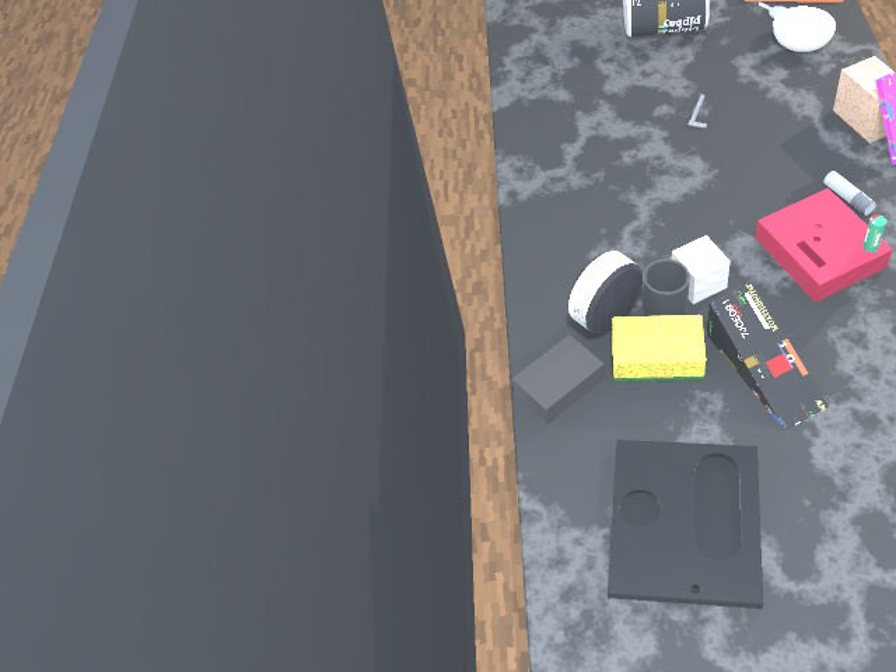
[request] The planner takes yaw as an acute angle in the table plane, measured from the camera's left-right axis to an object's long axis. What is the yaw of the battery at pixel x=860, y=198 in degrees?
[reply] 61 degrees
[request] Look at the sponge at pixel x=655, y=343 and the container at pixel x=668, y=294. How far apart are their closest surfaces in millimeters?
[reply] 10 mm
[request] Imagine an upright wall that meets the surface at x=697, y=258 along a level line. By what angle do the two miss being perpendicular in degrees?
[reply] 0 degrees
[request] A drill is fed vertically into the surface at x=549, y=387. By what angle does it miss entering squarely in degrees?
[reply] 0 degrees
